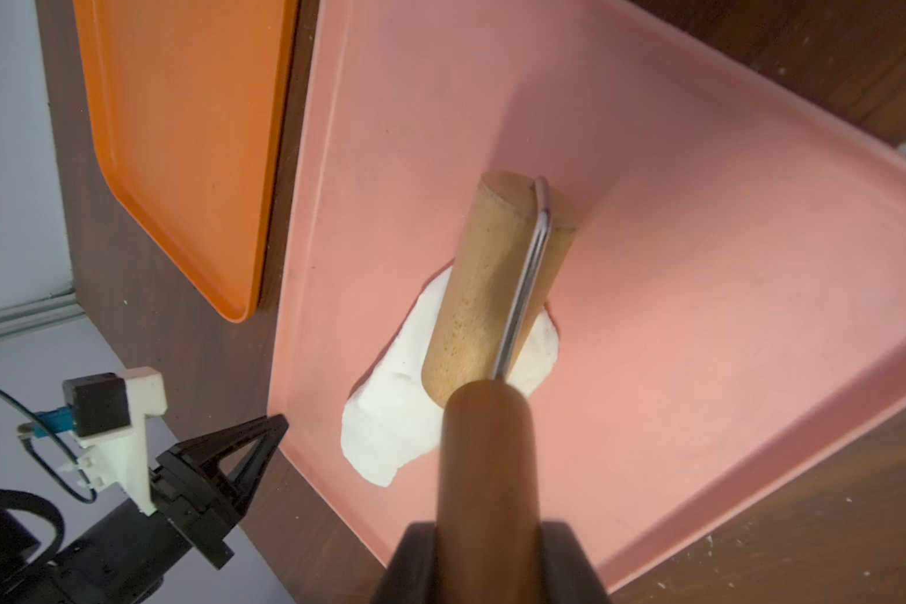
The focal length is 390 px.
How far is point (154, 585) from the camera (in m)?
0.28
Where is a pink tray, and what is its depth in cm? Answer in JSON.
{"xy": [678, 214], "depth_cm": 15.1}
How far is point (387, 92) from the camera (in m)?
0.20
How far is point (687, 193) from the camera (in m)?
0.15
